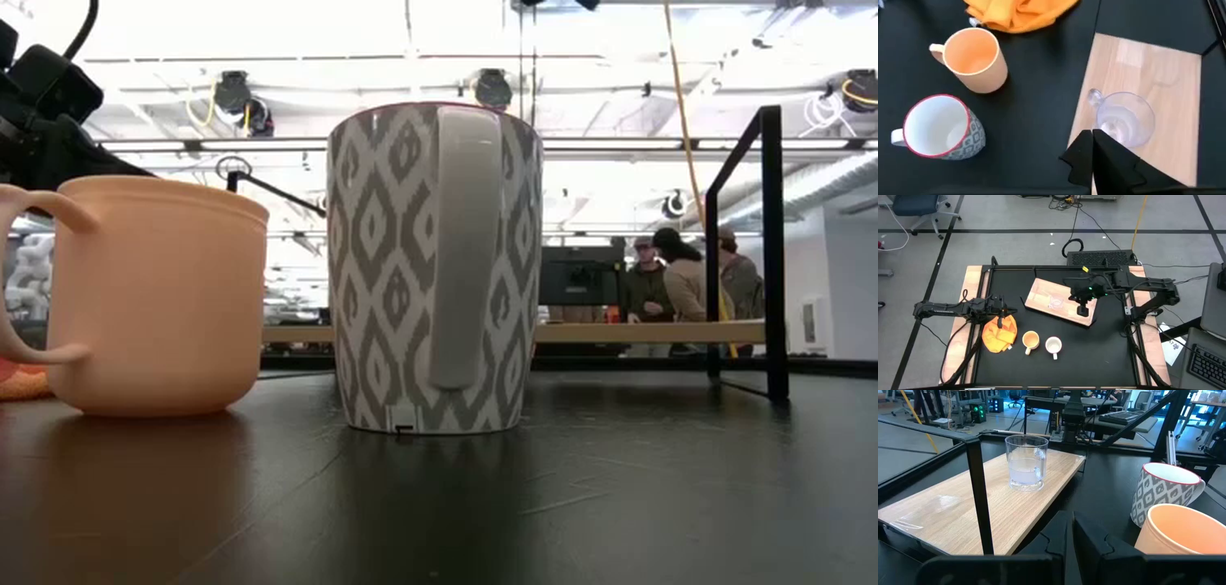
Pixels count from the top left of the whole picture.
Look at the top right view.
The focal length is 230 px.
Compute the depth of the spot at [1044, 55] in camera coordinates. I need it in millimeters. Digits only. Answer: 466
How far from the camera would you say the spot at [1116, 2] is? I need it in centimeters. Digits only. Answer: 50.6
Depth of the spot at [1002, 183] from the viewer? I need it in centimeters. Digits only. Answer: 38.0
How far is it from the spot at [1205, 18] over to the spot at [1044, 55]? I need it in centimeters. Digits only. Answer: 36.3
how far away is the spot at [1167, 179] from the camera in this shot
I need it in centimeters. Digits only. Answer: 5.9
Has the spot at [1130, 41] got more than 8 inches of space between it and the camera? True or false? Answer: true
